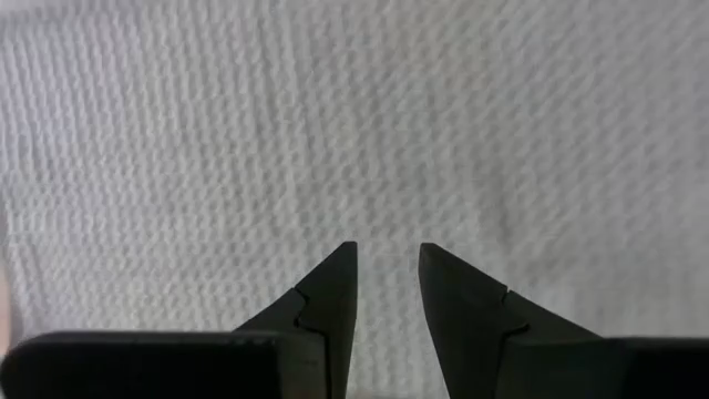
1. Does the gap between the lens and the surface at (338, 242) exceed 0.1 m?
yes
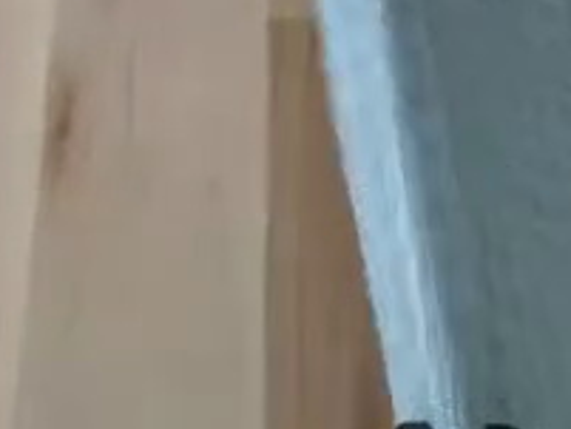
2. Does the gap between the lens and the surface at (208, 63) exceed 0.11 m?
yes
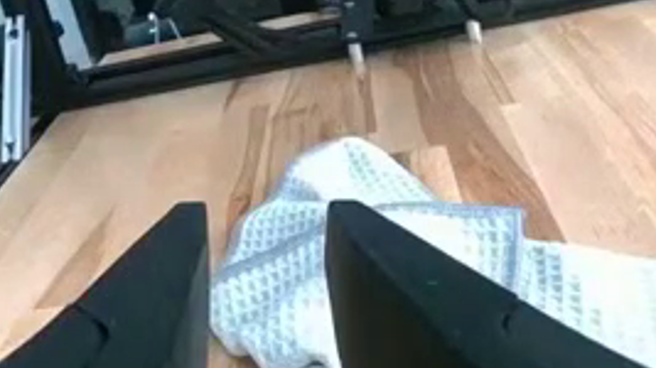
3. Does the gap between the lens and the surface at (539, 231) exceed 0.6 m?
no
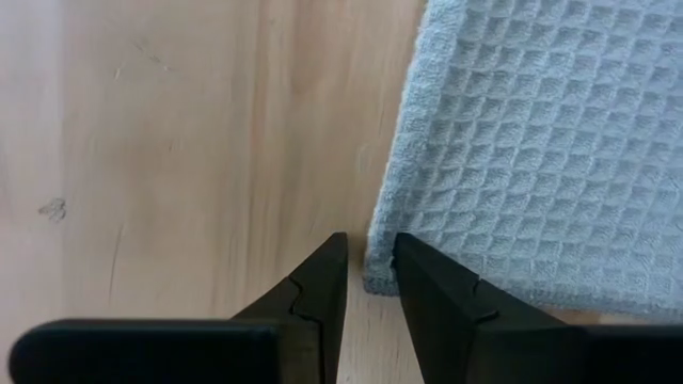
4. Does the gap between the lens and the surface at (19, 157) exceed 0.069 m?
yes
